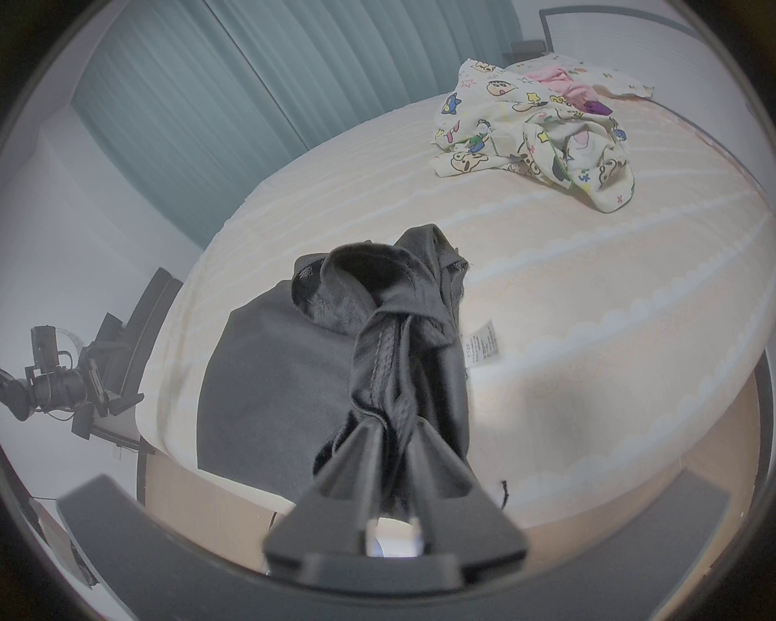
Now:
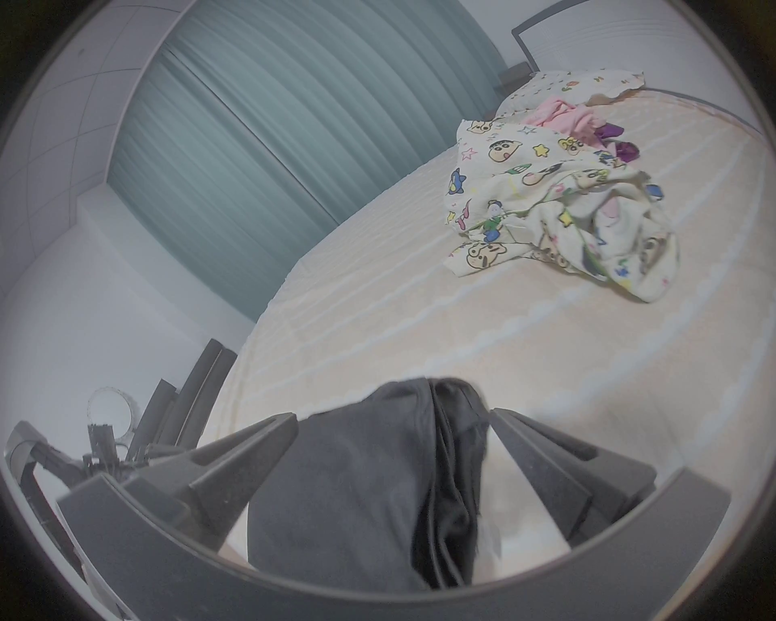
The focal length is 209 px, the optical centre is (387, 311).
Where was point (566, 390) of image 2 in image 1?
[535, 250]
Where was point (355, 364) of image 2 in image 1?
[328, 244]
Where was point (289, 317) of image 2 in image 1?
[252, 225]
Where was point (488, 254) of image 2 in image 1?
[471, 159]
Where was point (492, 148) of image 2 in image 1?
[491, 84]
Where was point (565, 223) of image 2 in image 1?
[542, 140]
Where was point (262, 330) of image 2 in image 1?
[219, 244]
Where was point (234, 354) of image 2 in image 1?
[183, 285]
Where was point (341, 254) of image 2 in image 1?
[314, 169]
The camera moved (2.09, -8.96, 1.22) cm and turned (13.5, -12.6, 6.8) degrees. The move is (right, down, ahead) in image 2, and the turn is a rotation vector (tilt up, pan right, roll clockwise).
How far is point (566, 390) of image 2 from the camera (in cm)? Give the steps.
Match in image 1: (535, 250)
Lens distortion: too large to triangulate
Depth by eye ≈ 11.5 cm
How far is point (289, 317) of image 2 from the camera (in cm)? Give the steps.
Match in image 1: (252, 225)
Lens distortion: too large to triangulate
Depth by eye ≈ 62.1 cm
